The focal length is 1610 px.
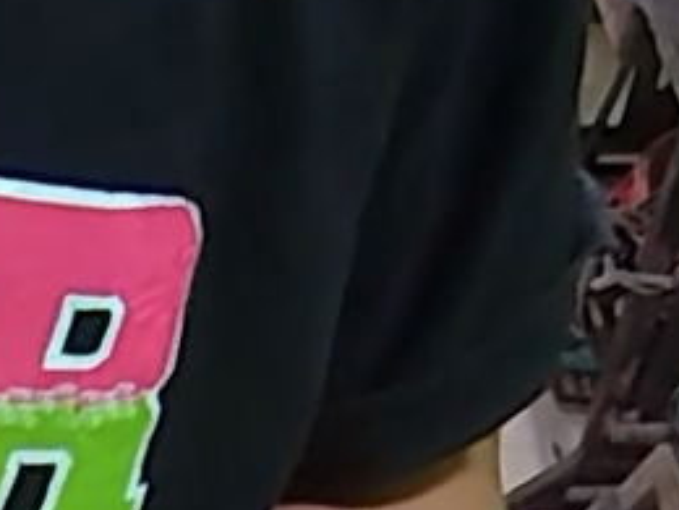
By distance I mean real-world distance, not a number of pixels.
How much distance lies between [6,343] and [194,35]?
0.05 m

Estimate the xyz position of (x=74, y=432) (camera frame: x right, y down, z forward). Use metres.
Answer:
(-0.037, 0.025, 0.232)

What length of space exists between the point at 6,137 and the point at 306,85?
0.05 meters

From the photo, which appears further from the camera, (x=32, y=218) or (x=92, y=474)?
(x=92, y=474)

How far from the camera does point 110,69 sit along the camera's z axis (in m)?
0.22

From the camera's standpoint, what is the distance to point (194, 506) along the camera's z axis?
0.850 ft

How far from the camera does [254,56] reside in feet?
0.75

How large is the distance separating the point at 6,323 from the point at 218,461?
0.179 ft

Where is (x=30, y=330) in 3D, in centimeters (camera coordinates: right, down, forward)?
(-4.1, 1.0, 22.0)

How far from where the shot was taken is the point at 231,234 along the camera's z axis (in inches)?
9.36

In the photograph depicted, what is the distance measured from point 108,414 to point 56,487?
0.01 m

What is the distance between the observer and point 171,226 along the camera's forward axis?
9.10 inches

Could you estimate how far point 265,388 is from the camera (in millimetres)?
259

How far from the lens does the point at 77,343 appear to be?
0.23 m

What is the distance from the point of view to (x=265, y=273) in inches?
9.67

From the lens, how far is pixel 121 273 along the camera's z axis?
8.95 inches

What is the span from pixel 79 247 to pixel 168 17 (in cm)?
3.3

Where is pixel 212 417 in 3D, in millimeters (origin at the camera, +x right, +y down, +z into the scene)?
(-20, 25, 253)
